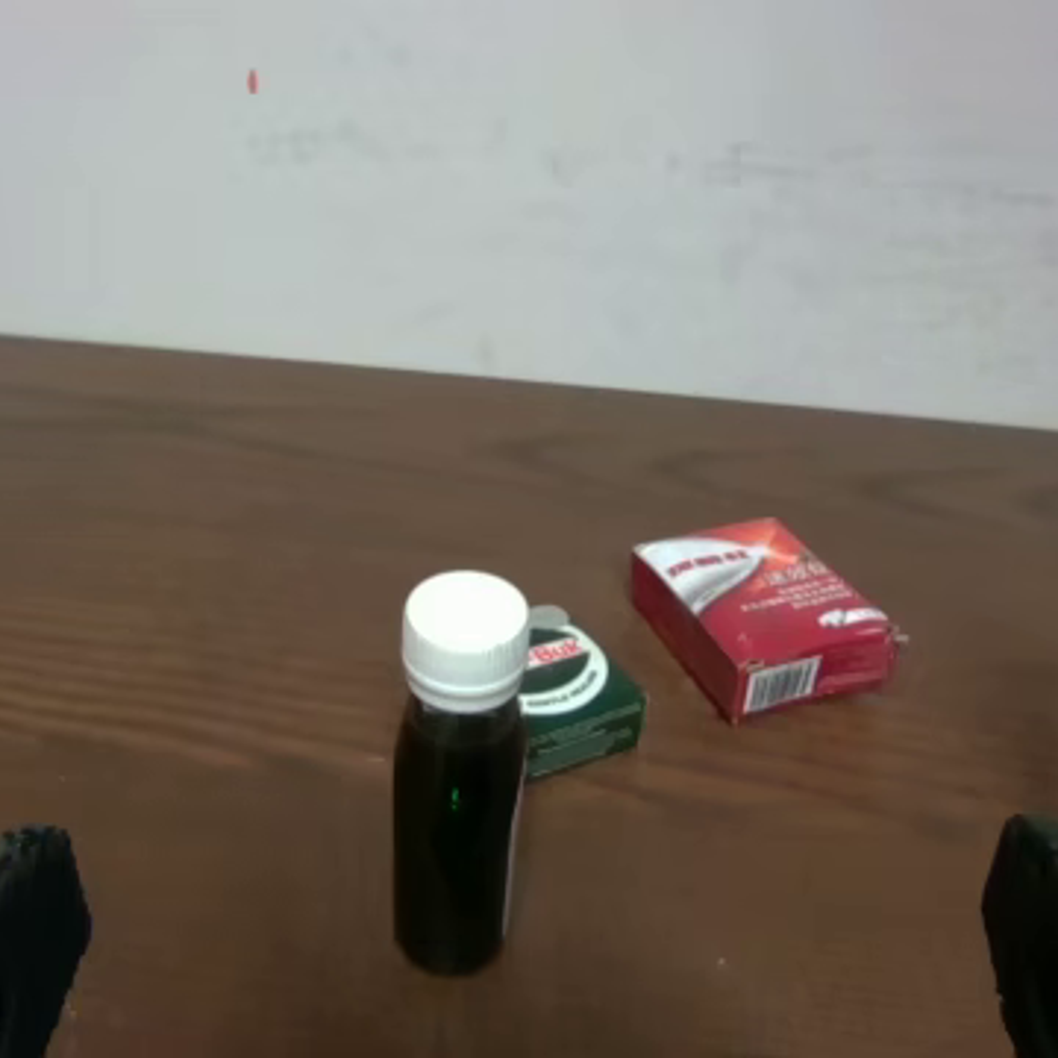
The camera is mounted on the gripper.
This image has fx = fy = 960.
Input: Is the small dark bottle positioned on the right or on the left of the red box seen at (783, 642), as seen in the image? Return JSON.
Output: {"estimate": "left"}
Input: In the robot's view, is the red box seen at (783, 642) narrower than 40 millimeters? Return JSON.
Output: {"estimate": false}
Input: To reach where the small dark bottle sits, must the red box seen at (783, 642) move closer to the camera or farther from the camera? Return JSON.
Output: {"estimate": "closer"}
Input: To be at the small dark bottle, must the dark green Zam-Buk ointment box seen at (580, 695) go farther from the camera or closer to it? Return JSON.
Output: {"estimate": "closer"}
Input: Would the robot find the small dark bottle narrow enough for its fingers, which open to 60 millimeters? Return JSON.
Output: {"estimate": true}
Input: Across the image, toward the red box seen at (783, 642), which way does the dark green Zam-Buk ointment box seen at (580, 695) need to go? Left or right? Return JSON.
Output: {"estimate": "right"}
